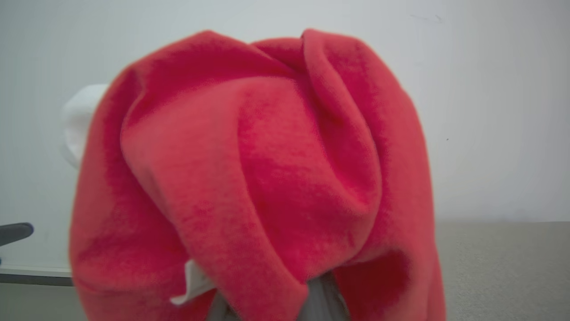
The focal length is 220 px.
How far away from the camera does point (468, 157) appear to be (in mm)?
606

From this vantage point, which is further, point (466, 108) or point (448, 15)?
point (466, 108)

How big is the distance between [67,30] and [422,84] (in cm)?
83.2

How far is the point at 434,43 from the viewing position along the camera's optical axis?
49.9 cm

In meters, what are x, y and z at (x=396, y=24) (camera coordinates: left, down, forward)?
(-0.263, -0.353, 0.483)

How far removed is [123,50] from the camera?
0.470m

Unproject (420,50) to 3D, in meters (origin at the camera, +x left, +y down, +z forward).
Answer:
(-0.333, -0.305, 0.504)

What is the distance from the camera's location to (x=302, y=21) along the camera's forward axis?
1.559 feet

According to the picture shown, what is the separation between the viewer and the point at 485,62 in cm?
51.8

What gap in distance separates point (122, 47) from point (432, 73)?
28.78 inches

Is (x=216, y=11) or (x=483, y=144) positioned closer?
(x=216, y=11)

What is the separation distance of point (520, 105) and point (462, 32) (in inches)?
11.06

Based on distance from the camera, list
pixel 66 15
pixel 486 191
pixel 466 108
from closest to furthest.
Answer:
1. pixel 66 15
2. pixel 466 108
3. pixel 486 191

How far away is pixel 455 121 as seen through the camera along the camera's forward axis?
56.8 cm

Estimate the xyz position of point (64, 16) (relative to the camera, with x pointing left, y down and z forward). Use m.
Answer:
(0.470, -0.349, 0.436)

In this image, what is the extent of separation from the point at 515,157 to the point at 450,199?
0.226 meters

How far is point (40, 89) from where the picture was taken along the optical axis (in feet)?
1.570

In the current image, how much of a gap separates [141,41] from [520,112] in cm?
99.3

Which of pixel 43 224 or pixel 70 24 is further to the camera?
pixel 43 224

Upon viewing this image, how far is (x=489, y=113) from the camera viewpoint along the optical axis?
563 millimetres

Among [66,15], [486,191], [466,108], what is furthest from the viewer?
[486,191]

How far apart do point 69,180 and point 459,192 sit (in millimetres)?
1111

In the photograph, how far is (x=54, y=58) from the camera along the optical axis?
1.513ft
